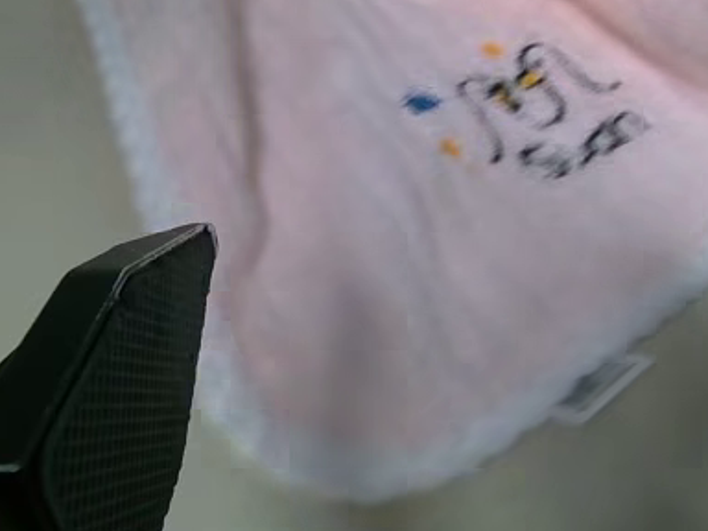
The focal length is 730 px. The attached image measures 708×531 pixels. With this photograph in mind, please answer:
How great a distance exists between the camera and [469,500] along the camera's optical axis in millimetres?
139

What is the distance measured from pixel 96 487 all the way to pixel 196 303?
3.3 cm

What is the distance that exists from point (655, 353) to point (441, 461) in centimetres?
5.2

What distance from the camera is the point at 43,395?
6.3 cm

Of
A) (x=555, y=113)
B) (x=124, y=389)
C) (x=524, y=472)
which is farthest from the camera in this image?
(x=555, y=113)

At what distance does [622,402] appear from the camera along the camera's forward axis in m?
0.148

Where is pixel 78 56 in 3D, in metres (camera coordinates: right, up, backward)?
(-0.077, 0.059, -0.205)

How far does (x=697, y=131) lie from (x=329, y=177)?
0.103 meters

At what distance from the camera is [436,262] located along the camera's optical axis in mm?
163

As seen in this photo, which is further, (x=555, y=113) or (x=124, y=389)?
(x=555, y=113)

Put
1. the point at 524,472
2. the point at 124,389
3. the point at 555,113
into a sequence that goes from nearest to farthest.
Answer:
the point at 124,389 < the point at 524,472 < the point at 555,113

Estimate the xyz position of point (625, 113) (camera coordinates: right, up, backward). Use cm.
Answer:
(7.6, 4.2, -19.6)

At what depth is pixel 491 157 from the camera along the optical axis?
7.27 inches

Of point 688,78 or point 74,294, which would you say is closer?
point 74,294

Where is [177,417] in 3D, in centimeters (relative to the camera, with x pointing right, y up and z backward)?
(-2.0, -1.8, -8.9)

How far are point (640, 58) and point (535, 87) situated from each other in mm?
36

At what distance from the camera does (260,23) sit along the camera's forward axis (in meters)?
0.209

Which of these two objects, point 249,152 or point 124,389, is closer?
point 124,389

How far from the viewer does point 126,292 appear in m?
0.075

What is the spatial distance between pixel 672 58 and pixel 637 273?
8.2cm

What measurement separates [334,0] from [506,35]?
5.3cm

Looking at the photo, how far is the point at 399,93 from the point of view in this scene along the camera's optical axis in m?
0.195

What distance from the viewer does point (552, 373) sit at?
0.151 meters
